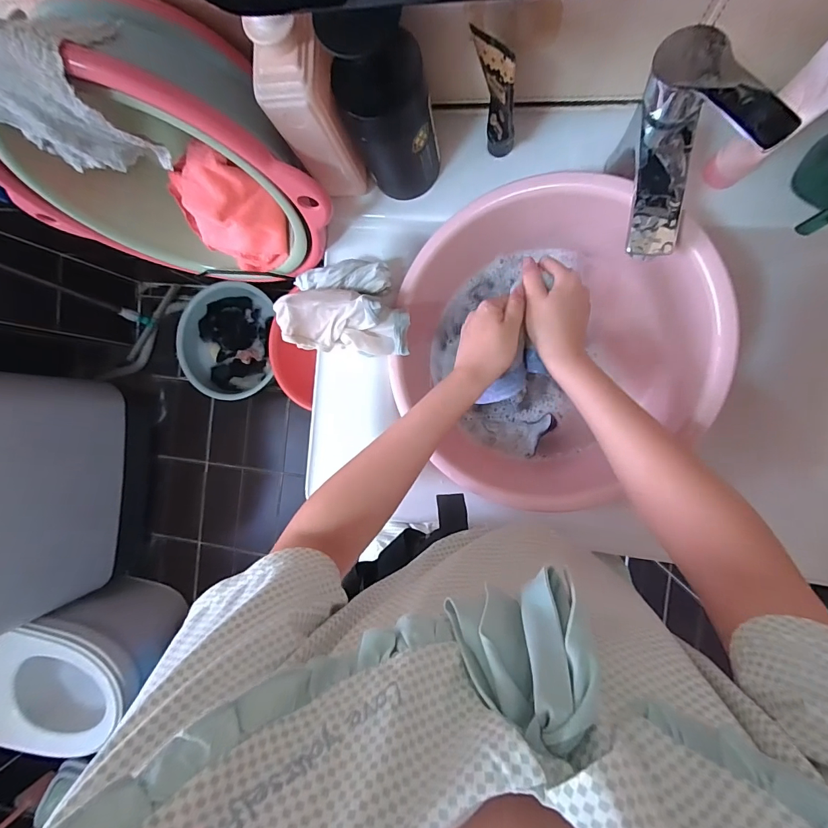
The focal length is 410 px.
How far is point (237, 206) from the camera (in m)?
0.526
